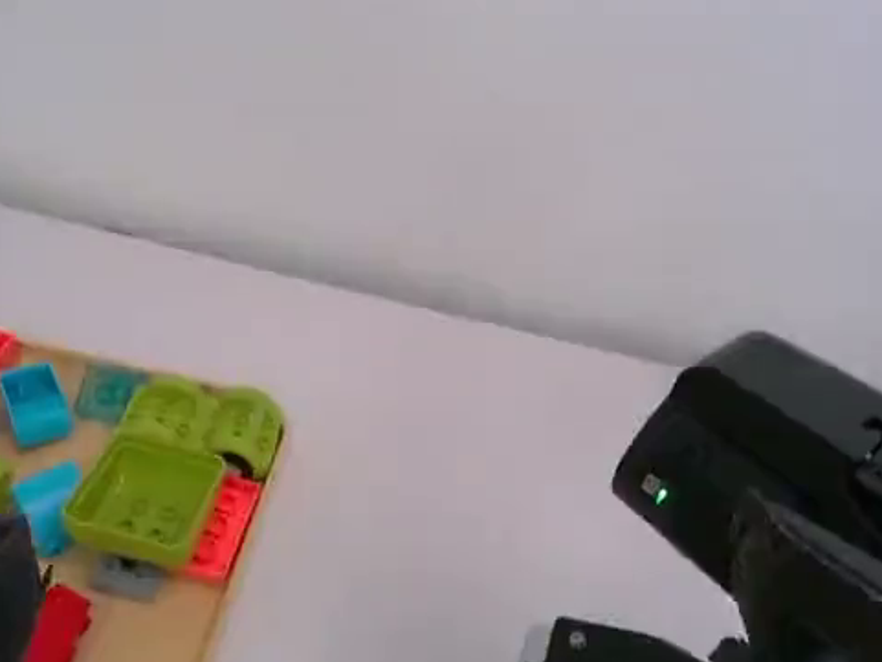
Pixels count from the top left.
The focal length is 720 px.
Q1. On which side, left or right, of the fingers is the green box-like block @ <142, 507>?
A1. left

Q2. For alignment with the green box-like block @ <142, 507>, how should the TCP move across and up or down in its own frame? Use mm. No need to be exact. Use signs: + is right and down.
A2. [-130, 201]

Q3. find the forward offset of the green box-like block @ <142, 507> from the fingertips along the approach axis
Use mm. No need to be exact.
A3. 220

